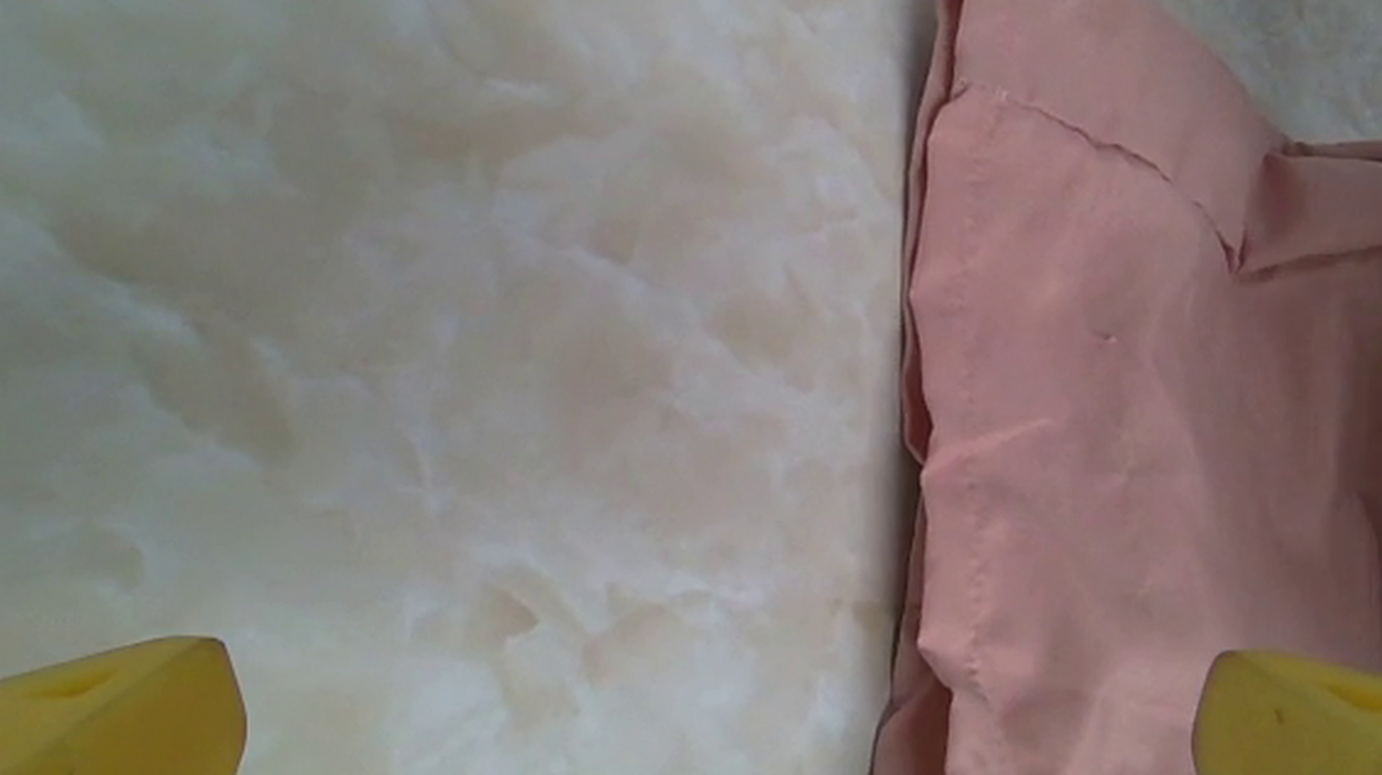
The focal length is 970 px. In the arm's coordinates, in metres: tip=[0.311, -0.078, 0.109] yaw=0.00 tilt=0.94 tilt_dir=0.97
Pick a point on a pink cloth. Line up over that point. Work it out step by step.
Pink cloth: pixel (1207, 345)
Going straight down, the gripper lands at: (374, 654)
Error right in the picture ~ 0.276 m
Error up in the picture ~ 0.100 m
Picture right, in the arm's axes = (cos(yaw), sin(yaw)) = (cos(0.00), sin(0.00)) = (1.000, 0.000)
Picture up, in the arm's axes = (-sin(yaw), cos(yaw)) = (0.000, 1.000)
Move = error right * picture right + error up * picture up = 0.276 * (1.000, 0.000) + 0.100 * (0.000, 1.000) = (0.276, 0.100) m
New position = tip + move = (0.311, -0.078) + (0.276, 0.100) = (0.587, 0.022) m
Distance to move = sqrt(0.276**2 + 0.100**2) = 0.294 m
Lined up before the move (within 0.02 m)? 0.294 >= 0.02, so no
